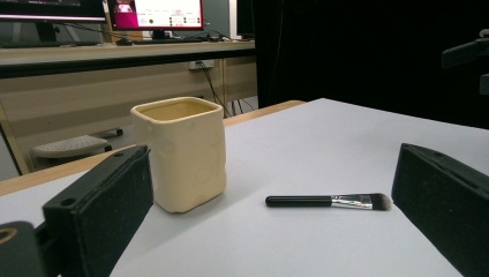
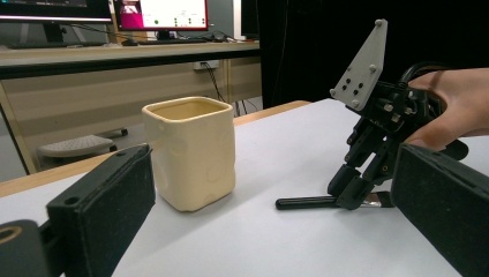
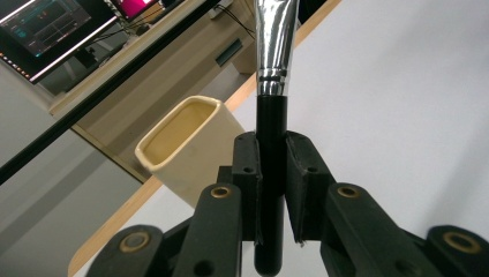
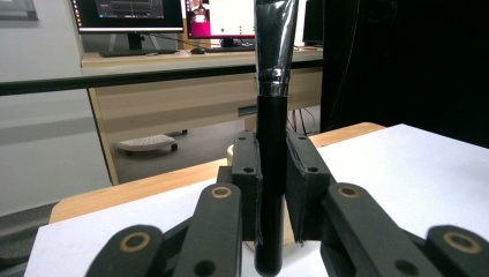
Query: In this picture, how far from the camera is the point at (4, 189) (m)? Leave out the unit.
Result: 1.17
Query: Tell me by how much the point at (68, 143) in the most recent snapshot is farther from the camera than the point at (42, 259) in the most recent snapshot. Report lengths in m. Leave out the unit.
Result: 0.94
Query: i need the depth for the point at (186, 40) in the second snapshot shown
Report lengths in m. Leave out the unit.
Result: 1.73
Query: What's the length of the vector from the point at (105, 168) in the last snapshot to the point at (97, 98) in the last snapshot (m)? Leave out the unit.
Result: 0.38
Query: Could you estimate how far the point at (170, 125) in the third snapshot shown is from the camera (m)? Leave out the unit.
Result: 0.25
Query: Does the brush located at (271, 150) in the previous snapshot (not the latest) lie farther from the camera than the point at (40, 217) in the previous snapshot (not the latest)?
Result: nope
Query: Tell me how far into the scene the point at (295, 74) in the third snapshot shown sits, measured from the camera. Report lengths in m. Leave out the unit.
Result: 0.41
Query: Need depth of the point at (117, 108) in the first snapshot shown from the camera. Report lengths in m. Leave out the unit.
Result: 1.38
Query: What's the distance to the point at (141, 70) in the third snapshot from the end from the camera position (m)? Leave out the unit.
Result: 1.38
